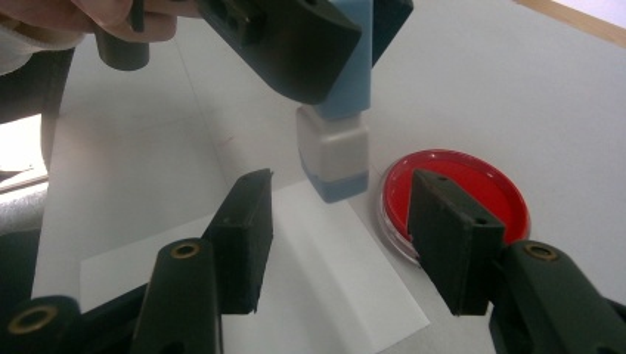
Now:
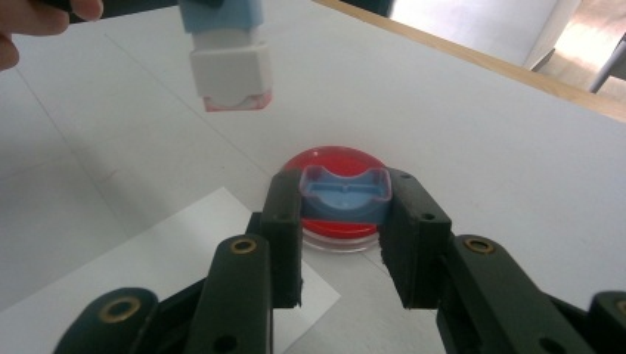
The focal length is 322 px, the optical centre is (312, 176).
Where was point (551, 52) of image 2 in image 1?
out of view
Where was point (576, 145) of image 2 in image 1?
out of view
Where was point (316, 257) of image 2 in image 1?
[413, 275]
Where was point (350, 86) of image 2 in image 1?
[486, 81]
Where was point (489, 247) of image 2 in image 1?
on the gripper
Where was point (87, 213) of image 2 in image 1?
[204, 172]
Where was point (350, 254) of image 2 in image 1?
hidden
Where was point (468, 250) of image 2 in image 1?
on the gripper
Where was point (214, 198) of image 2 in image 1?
hidden
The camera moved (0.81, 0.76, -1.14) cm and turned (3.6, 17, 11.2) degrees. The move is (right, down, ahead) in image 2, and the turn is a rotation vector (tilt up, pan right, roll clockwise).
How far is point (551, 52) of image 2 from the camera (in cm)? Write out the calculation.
Match in image 1: out of view, so can't triangulate
Estimated depth ≈ 182.3 cm
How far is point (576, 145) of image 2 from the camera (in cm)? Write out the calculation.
Match in image 1: out of view, so can't triangulate
Estimated depth ≈ 27.0 cm
